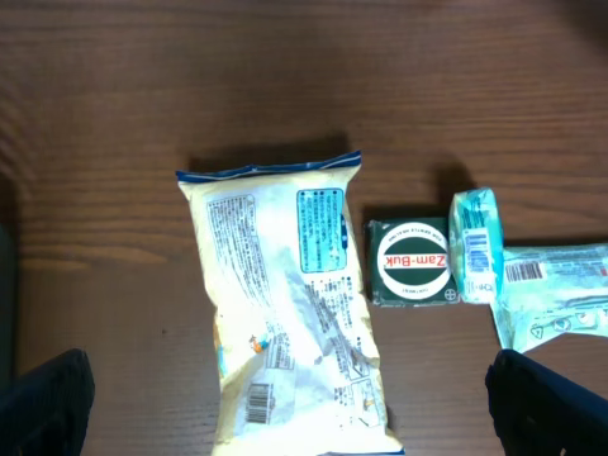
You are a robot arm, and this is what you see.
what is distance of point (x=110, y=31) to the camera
Approx. 33.8 cm
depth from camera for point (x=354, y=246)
Approx. 29.8 cm
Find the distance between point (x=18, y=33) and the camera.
Approx. 33.5 cm
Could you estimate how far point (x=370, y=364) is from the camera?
Approx. 28.8 cm
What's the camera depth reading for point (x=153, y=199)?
Approx. 32.4 cm
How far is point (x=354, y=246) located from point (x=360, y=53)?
Approx. 16.5 cm
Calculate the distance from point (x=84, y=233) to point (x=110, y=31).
Approx. 17.2 cm
